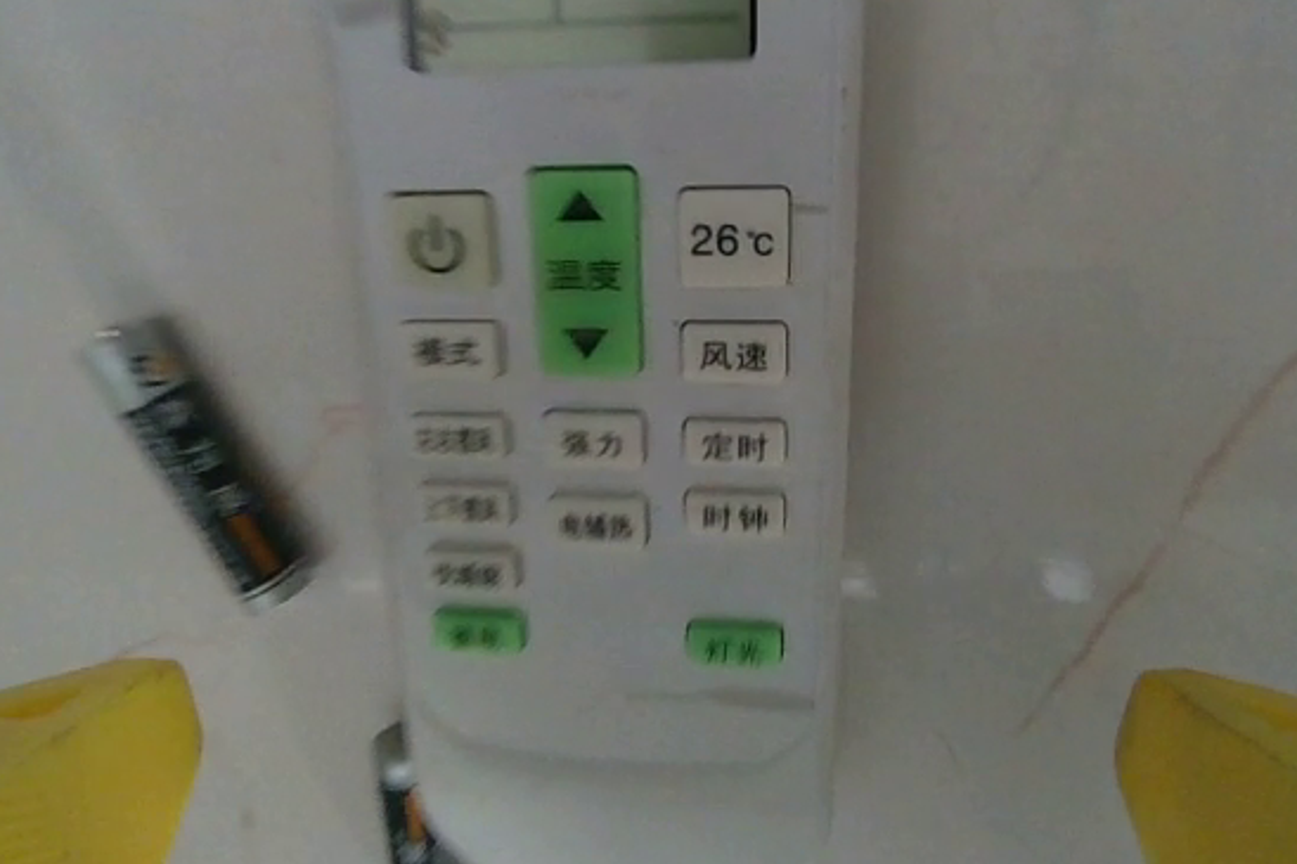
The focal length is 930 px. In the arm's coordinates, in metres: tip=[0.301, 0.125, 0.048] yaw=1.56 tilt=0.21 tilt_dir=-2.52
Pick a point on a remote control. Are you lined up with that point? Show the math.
Remote control: at (590, 282)
Spot straight below the gripper: (672, 629)
Offset right in the image ≈ -0.009 m
Offset up in the image ≈ 0.041 m
Image right, in the arm's axes = (cos(yaw), sin(yaw)) = (cos(1.56), sin(1.56)) = (0.011, 1.000)
Image up, in the arm's axes = (-sin(yaw), cos(yaw)) = (-1.000, 0.011)
Move = offset right · image right + offset up · image up = -0.009 · (0.011, 1.000) + 0.041 · (-1.000, 0.011) = (-0.041, -0.009) m
Goal = tip + move = (0.301, 0.125) + (-0.041, -0.009) = (0.260, 0.116) m
Distance to move = √((-0.041)² + (-0.009)²) = 0.042 m
Lined up (within 0.02 m)? 0.042 ≥ 0.02, so no
